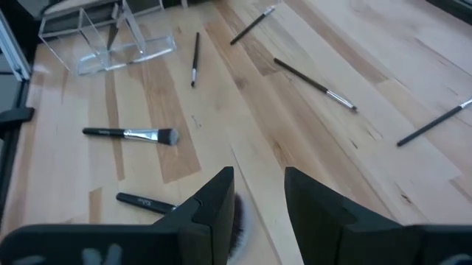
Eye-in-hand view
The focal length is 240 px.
Q1. In this image, how far are the gripper's fingertips from the makeup brush located at 164,136?
[A] 7.0 cm [B] 22.1 cm [C] 12.4 cm [D] 39.4 cm
A1. B

Q2. Along the gripper's pointing direction, would the thin dark brush handle located at 458,109 lie beyond a 40 cm advance?
[A] No [B] Yes
A2. A

Q3. Looking at the image, is the thin dark brush handle located at 458,109 situated on the gripper's left or right?
[A] right [B] left
A3. A

